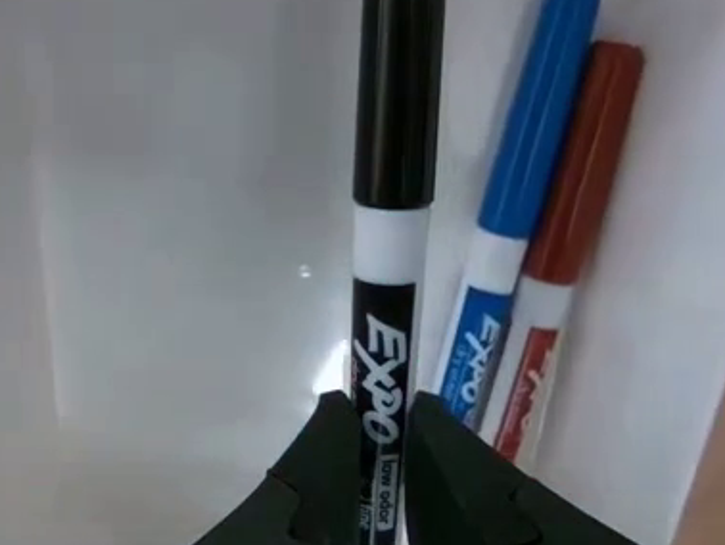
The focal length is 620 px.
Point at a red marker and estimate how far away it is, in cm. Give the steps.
Position in the image: (572, 219)
Edges: (534, 242), (586, 257)
Size in pixels = √((586 - 534)² + (257 - 242)²) = 54 px
Real size ≈ 1.1 cm
Depth = focal length · real size / size in pixels = 620 · 1.1 / 54 = 12.6 cm
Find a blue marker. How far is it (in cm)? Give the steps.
Position in the image: (516, 190)
Edges: (485, 193), (540, 209)
Size in pixels = √((540 - 485)² + (209 - 193)²) = 57 px
Real size ≈ 1.1 cm
Depth = focal length · real size / size in pixels = 620 · 1.1 / 57 = 12.0 cm
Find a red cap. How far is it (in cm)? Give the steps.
Position in the image: (589, 156)
Edges: (550, 283), (625, 45)
Size in pixels = √((625 - 550)² + (283 - 45)²) = 250 px
Real size ≈ 4.6 cm
Depth = focal length · real size / size in pixels = 620 · 4.6 / 250 = 11.4 cm
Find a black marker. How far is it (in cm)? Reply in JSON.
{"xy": [401, 0], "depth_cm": 7.5}
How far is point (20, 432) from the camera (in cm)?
14.7
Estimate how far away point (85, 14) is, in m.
0.12
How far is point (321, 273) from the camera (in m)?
0.14
